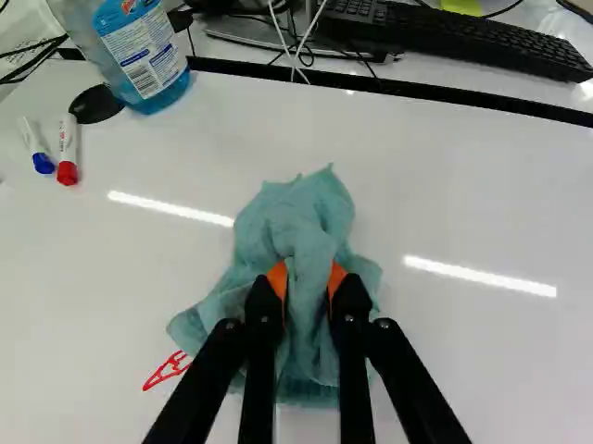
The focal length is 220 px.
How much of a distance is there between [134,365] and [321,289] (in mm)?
177

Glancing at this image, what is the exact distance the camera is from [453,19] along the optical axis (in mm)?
343

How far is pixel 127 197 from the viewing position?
0.247m

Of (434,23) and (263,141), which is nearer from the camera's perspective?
(263,141)

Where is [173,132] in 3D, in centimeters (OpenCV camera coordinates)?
(-17.2, -12.9, 28.8)

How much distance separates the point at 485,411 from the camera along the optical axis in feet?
0.535

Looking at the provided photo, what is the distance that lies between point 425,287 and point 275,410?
161 millimetres

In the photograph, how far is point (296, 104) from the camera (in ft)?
1.010

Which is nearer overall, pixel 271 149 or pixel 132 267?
pixel 132 267

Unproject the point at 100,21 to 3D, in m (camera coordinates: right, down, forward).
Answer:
(-0.208, -0.213, 0.212)

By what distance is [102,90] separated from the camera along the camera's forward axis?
0.323 meters

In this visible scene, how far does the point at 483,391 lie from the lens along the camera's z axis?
0.168 meters

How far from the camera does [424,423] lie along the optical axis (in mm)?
81

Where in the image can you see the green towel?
(301, 217)

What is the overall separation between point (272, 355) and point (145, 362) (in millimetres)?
144

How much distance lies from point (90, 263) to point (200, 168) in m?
0.146

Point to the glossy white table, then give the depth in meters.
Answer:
(482, 204), 0.240 meters

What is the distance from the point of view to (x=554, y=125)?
29.1 cm

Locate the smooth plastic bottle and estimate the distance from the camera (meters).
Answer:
(143, 56), 0.255 meters

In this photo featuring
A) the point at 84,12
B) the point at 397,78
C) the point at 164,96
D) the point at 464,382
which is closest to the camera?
the point at 464,382
